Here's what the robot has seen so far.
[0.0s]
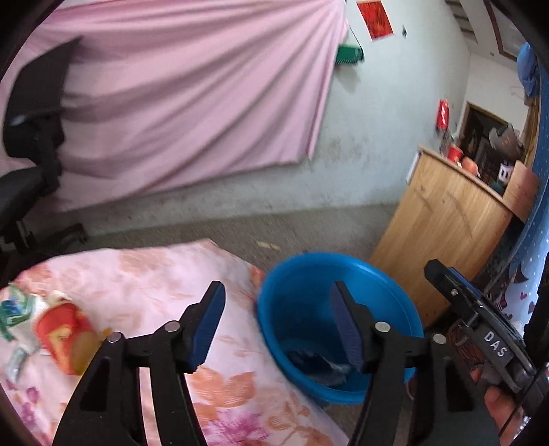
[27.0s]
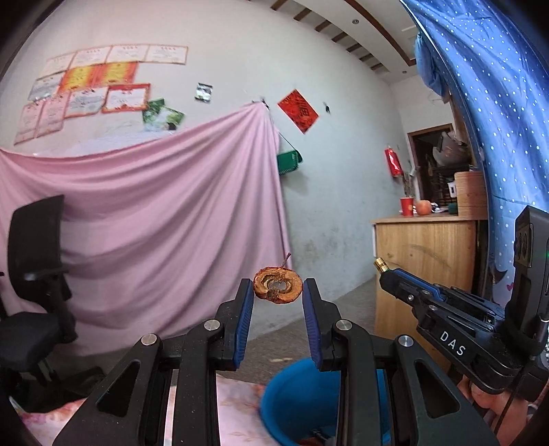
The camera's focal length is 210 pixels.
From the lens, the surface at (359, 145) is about seventy-nine inches away.
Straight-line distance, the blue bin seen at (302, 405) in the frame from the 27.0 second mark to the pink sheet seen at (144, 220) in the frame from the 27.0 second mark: thirty-seven inches.
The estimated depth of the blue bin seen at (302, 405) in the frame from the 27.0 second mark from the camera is fourteen inches.
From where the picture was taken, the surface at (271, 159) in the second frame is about forty-nine inches away.
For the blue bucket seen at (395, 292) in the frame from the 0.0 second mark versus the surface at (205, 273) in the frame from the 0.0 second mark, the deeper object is the blue bucket seen at (395, 292) in the frame from the 0.0 second mark.
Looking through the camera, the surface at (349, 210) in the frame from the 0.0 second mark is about sixty-seven inches away.
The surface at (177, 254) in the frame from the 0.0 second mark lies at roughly ten inches from the camera.
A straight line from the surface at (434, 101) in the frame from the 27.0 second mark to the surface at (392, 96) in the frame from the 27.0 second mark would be thirty-five inches long.
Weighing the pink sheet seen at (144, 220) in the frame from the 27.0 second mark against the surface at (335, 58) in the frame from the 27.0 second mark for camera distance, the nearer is the pink sheet seen at (144, 220) in the frame from the 27.0 second mark.
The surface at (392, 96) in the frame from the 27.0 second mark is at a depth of one hundred nineteen inches.
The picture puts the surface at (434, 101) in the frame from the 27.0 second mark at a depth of ninety-six inches.
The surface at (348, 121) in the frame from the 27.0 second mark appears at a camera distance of seventy-five inches.
